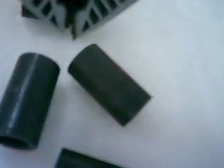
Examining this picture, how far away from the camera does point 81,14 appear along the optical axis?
0.139m

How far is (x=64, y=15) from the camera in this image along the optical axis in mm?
147

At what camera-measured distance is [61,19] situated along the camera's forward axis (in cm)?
14.8
